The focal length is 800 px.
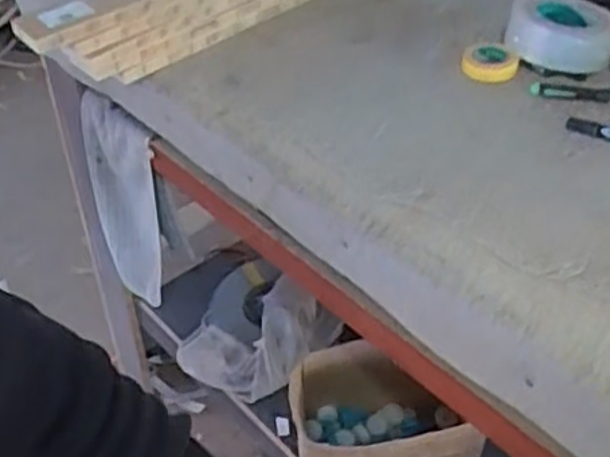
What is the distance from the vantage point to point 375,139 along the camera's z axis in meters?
0.877

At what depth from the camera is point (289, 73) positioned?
0.909m

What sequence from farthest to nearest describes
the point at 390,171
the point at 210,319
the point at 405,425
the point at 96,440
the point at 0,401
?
the point at 210,319
the point at 405,425
the point at 390,171
the point at 96,440
the point at 0,401

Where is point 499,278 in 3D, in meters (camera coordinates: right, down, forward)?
(0.169, 0.044, 0.713)

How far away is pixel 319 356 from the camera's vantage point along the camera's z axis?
1.216 m

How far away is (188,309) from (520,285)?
0.917 m

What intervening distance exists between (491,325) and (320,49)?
438mm

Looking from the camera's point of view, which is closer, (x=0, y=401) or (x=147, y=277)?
(x=0, y=401)

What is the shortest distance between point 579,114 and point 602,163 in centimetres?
8.4

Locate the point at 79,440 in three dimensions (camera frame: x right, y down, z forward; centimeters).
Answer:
(-11.8, 11.1, 41.8)

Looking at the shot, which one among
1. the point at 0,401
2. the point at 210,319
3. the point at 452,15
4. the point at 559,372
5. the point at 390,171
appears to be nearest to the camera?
the point at 0,401

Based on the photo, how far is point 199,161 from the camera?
1.001 meters

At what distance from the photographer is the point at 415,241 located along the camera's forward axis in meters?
0.761

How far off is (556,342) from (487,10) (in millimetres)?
502

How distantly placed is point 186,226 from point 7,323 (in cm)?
124.0

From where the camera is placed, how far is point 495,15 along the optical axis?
40.28 inches

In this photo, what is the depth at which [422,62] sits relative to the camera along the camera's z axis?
993 mm

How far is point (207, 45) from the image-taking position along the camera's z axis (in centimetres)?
99.5

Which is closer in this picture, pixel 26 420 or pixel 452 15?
pixel 26 420

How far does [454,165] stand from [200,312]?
31.40 inches

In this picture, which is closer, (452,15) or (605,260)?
(605,260)

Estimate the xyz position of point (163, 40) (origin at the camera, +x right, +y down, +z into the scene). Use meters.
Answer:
(-0.172, -0.227, 0.963)

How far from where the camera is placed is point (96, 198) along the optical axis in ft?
4.285
